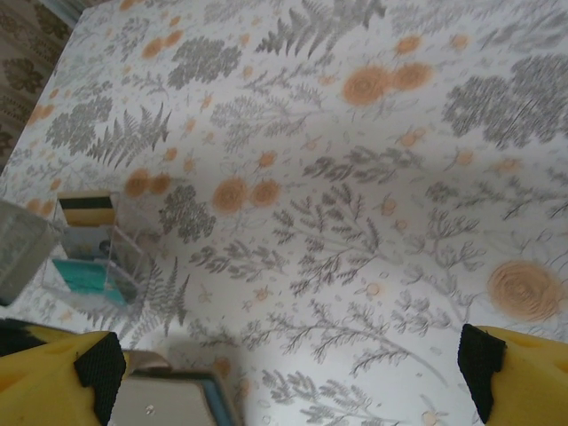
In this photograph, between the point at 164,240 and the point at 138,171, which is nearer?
the point at 164,240

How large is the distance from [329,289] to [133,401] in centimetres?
16.8

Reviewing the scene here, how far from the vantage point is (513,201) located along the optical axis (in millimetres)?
244

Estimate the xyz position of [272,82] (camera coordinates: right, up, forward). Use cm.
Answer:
(-1.7, 14.8, 39.1)

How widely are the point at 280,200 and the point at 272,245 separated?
0.04 meters

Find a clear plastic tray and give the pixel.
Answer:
(93, 253)

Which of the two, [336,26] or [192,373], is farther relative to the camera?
[336,26]

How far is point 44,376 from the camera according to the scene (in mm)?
68

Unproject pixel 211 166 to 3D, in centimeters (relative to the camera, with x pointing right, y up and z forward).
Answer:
(-8.3, 5.1, 38.4)

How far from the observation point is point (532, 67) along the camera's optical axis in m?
0.27

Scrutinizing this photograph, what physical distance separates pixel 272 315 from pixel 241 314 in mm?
31

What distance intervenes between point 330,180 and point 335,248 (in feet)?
0.21

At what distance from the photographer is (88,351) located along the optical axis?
3.13 inches

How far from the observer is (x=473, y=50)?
0.30 meters

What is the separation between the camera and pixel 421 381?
9.02 inches

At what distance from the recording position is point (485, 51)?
29.5 centimetres

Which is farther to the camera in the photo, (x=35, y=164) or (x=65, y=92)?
(x=65, y=92)

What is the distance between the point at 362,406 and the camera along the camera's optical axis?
239mm
